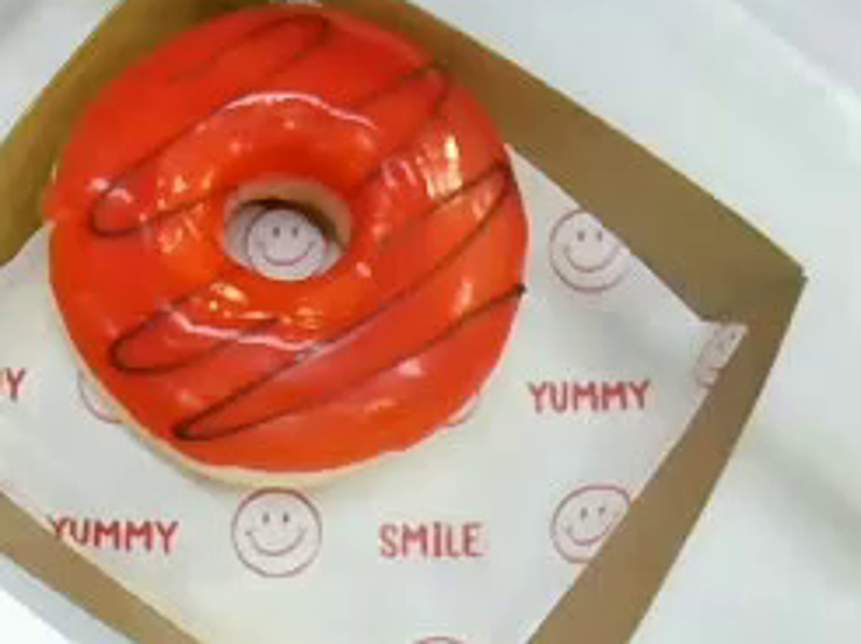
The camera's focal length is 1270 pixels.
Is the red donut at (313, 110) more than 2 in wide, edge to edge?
yes

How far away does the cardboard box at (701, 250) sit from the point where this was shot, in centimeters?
24.5 cm, roughly.

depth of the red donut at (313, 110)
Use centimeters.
Looks like 22.4 cm.

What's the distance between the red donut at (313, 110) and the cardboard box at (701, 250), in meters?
0.082 m

